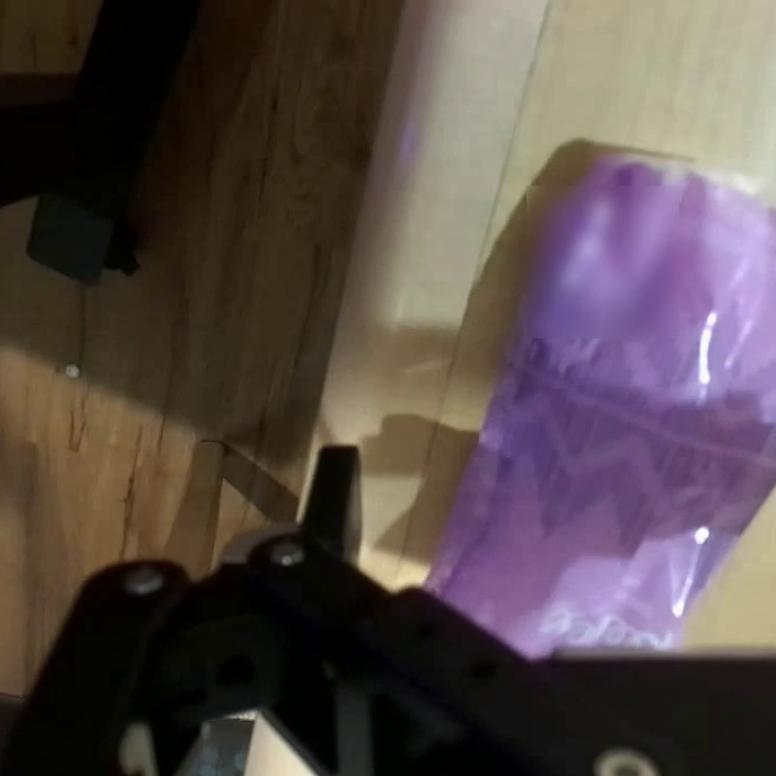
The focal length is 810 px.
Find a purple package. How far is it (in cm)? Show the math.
Position in the image: (697, 300)
Edge pixels: (506, 367), (775, 483)
Span in the image = sqrt((775 - 506)^2 + (483 - 367)^2) = 293 px
Real span ≈ 5.9 cm
Distance = focal length * real span / span in the image = 810 * 5.9 / 293 = 16.3 cm
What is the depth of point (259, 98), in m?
0.88
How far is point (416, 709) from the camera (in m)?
0.08
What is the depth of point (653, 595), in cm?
16.5
